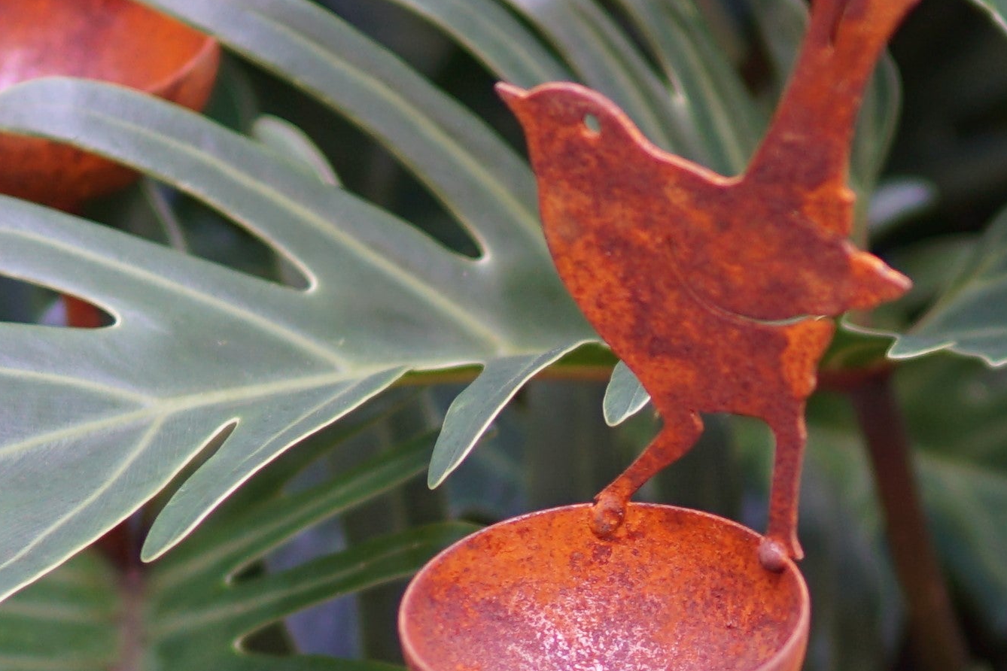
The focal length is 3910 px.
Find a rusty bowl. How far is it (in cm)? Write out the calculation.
Position in the image: (606, 648)
Edge pixels: (407, 657), (810, 633)
Apparent span = √((810 − 407)² + (657 − 633)²) = 404 px
True span ≈ 8.2 cm
Depth = focal length × true span ÷ apparent span = 3910 × 8.2 ÷ 404 = 79.4 cm
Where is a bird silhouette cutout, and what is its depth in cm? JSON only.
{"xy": [723, 244], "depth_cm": 77.1}
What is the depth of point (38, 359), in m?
0.89
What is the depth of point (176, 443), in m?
0.89
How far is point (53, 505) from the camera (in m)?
0.86
